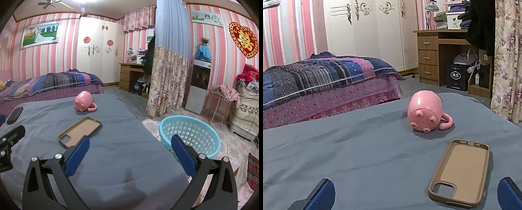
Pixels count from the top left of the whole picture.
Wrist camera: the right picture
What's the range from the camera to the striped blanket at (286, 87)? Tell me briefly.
The striped blanket at (286, 87) is at a depth of 43.3 inches.
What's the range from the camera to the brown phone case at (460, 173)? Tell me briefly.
The brown phone case at (460, 173) is at a depth of 11.0 inches.
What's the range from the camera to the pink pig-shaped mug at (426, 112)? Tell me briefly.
The pink pig-shaped mug at (426, 112) is at a depth of 15.7 inches.
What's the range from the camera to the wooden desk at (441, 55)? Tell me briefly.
The wooden desk at (441, 55) is at a depth of 94.4 inches.
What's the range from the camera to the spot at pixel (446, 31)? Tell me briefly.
The spot at pixel (446, 31) is at a depth of 85.2 inches.
